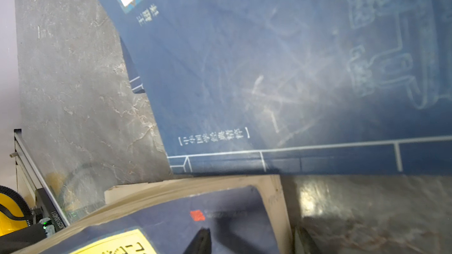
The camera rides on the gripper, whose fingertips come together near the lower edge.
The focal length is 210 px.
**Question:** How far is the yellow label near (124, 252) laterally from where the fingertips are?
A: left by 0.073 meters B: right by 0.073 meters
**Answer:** A

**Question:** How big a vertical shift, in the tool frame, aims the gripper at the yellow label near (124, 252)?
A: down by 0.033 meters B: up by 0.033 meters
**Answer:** A

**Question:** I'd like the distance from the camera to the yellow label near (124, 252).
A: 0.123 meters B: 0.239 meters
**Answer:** A

